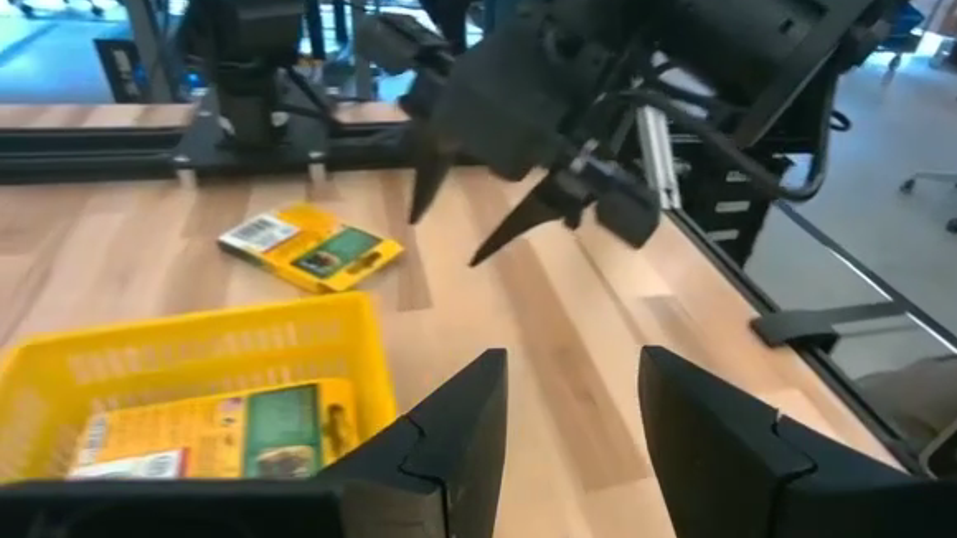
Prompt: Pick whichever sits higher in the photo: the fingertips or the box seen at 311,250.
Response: The box seen at 311,250.

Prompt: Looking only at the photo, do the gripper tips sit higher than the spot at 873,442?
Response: Yes.

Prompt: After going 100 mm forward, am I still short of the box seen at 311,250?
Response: Yes.

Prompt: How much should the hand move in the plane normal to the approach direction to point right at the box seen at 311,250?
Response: 0.172 m left; 0.058 m down.

